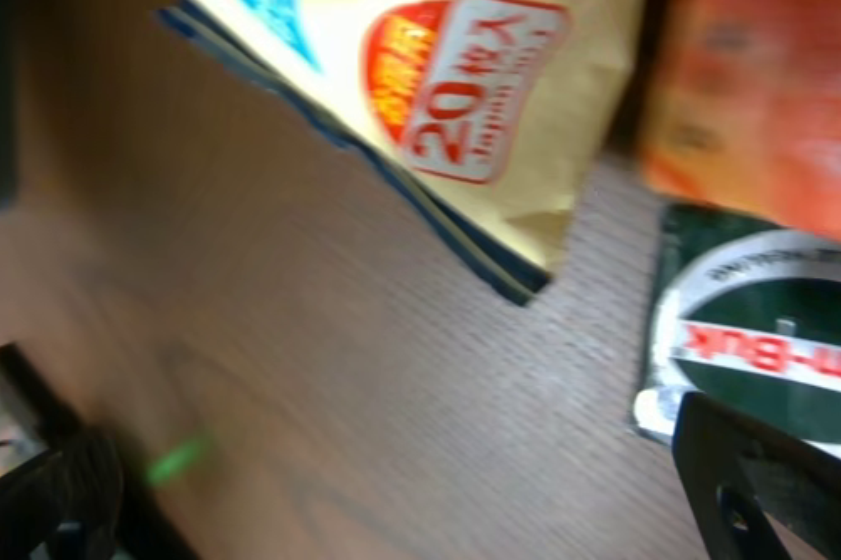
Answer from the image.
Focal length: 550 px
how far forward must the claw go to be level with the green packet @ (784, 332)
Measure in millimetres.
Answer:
20
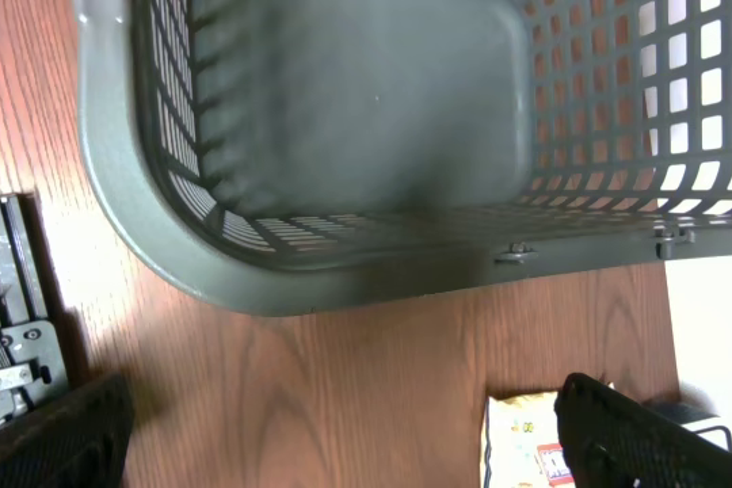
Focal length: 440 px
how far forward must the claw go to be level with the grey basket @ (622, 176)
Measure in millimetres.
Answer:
311
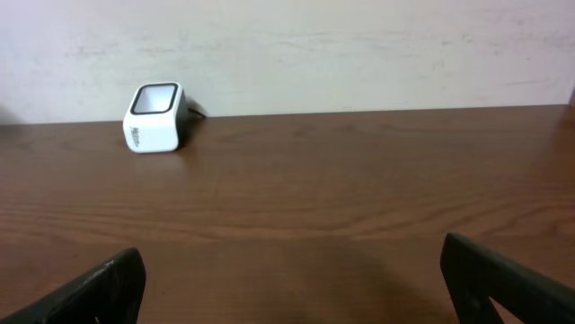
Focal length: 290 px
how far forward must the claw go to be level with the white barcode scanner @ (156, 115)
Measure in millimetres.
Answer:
387
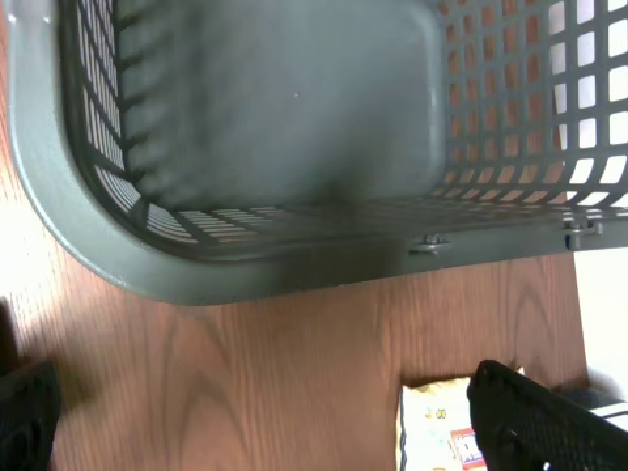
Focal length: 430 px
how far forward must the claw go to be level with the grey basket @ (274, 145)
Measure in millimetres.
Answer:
357
